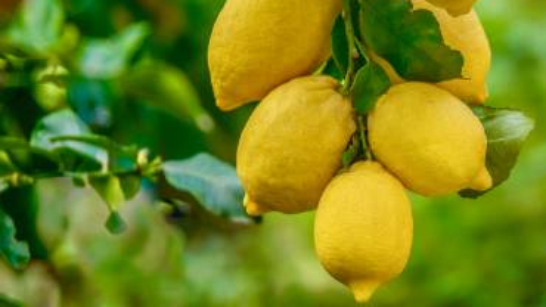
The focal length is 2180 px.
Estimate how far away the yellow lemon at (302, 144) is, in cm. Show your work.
Edges: (298, 77), (298, 212)
Physical span ≈ 7.8 cm
Apparent span = 212 - 77 = 135 px
Distance = focal length · physical span / apparent span = 2180 · 7.8 / 135 = 126.0 cm
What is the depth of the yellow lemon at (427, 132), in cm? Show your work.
Edges: (368, 138), (486, 138)
Physical span ≈ 6.8 cm
Apparent span = 486 - 368 = 118 px
Distance = focal length · physical span / apparent span = 2180 · 6.8 / 118 = 125.6 cm
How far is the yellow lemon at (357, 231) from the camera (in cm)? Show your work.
Edges: (363, 161), (363, 302)
Physical span ≈ 8.0 cm
Apparent span = 302 - 161 = 141 px
Distance = focal length · physical span / apparent span = 2180 · 8.0 / 141 = 123.7 cm
